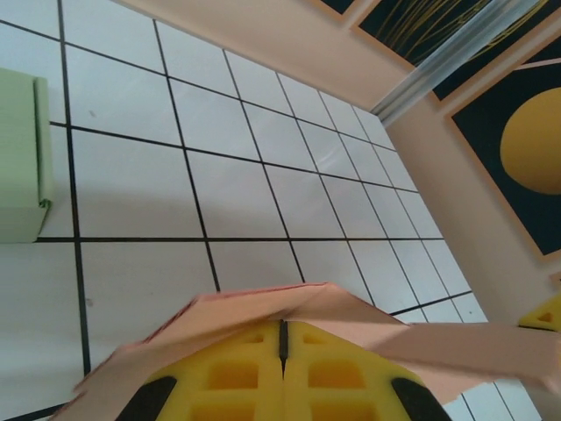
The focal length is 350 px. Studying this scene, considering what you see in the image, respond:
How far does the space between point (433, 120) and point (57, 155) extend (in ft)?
2.270

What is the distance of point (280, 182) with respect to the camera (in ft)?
1.342

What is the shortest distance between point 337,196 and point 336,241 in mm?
81

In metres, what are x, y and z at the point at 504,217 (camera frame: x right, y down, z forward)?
(0.402, 0.008, 0.613)

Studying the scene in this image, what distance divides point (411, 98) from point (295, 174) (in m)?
0.452

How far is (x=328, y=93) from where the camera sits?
2.237ft

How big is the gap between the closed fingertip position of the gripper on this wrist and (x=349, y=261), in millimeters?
331

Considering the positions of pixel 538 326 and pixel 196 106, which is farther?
pixel 196 106

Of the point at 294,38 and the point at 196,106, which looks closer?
the point at 196,106

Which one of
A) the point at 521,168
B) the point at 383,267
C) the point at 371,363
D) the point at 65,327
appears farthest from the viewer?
the point at 521,168

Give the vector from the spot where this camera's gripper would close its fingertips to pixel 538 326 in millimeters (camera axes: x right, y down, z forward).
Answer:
(131, 24, 81)

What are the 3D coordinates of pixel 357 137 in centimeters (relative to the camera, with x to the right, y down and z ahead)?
(14.0, -13.5, 62.1)

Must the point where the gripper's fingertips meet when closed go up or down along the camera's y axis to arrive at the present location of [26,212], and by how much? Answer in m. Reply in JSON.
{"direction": "up", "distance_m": 0.034}

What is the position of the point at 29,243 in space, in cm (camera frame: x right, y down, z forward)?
(-15.6, 1.9, 21.4)

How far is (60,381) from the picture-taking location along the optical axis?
189 millimetres

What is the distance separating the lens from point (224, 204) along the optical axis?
13.17 inches

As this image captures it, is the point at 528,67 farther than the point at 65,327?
Yes

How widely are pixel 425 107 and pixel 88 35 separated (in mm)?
641

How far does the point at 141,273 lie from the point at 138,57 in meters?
0.245

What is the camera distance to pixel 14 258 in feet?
0.673

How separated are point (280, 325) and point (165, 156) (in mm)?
268

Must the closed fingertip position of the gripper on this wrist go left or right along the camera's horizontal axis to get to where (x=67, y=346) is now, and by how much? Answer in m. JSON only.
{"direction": "left", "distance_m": 0.124}

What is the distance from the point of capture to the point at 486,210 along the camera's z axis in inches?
24.91

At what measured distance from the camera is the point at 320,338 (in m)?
0.080

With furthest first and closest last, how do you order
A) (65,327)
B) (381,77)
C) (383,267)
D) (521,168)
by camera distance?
(381,77)
(521,168)
(383,267)
(65,327)

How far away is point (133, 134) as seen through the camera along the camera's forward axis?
309 millimetres

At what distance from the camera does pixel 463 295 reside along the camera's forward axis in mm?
561
